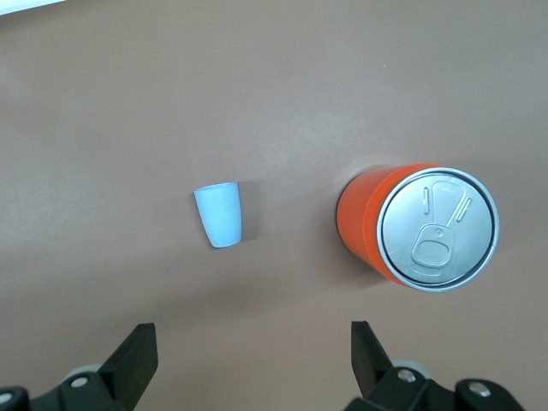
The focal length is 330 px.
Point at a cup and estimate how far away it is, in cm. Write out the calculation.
Location: (217, 200)
Opposite edges: (214, 184), (227, 246)
Apparent size = sqrt((227 - 214)**2 + (246 - 184)**2) = 63 px
Actual size ~ 11.2 cm
Distance from the camera = focal length * actual size / apparent size = 330 * 11.2 / 63 = 58.7 cm
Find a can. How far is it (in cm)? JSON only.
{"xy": [421, 223], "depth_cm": 43.1}
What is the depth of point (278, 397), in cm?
65.6
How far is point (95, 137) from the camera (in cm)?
60.7
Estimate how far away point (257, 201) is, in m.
0.63
